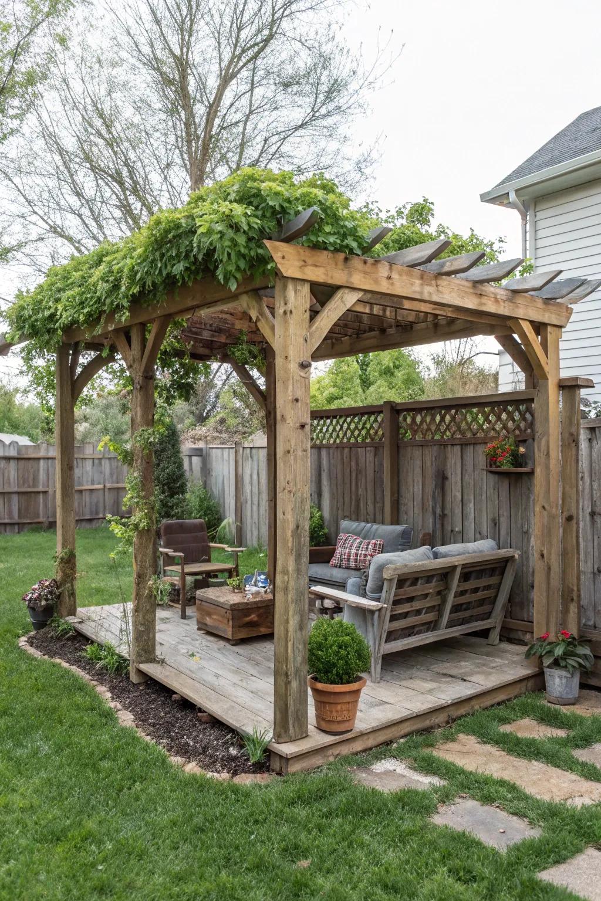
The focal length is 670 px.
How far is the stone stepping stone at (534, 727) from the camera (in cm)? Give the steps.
Endpoints: (500, 727), (567, 734)
Real size ≈ 38.3 cm
Size in pixels = √((567 - 500)² + (734 - 727)²) = 67 px
Depth = focal length × real size / size in pixels = 670 × 38.3 / 67 = 383.0 cm
